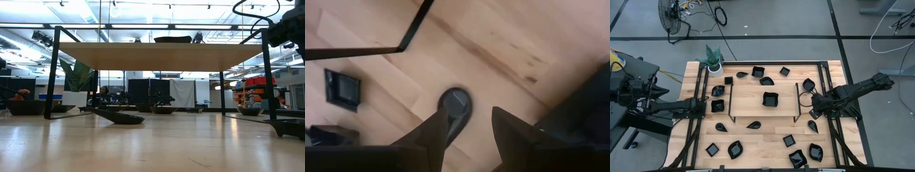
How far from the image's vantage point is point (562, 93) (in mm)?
187

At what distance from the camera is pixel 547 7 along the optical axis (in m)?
0.167

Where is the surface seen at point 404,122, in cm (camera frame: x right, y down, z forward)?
(-8.5, 5.7, 25.3)

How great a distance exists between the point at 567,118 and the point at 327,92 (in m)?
0.352

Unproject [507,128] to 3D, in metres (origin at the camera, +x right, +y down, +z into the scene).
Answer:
(0.027, 0.021, 0.080)

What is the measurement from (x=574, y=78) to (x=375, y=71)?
27.1 cm

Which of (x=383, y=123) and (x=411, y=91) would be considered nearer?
(x=411, y=91)

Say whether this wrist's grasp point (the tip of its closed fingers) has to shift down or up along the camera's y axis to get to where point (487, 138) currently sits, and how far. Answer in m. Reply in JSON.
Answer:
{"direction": "down", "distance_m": 0.058}

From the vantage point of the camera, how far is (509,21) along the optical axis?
17.9cm

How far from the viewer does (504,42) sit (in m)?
0.186

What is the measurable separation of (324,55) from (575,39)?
0.236 meters

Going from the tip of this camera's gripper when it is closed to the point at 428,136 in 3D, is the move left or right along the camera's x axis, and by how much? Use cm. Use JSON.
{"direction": "left", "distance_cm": 2.2}

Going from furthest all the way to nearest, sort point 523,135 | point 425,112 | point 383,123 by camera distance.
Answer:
point 383,123, point 425,112, point 523,135

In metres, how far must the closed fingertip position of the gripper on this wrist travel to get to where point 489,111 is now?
0.113

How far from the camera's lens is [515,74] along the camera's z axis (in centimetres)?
19.3

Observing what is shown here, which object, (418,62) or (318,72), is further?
(318,72)

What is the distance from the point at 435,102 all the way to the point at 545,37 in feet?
0.534

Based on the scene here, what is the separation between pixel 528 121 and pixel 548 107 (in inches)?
1.25

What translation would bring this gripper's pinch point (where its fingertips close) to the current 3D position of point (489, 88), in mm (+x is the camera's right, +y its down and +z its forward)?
(34, -17, 97)

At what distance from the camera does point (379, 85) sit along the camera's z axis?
0.244 metres

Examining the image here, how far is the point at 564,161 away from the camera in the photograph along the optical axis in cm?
4.5

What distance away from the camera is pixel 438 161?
0.245 feet

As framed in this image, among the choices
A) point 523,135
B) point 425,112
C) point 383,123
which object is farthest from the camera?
point 383,123

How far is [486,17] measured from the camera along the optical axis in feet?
0.599

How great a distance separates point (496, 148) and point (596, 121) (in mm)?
126

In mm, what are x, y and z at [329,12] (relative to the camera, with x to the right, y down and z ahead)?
(-187, -110, 226)
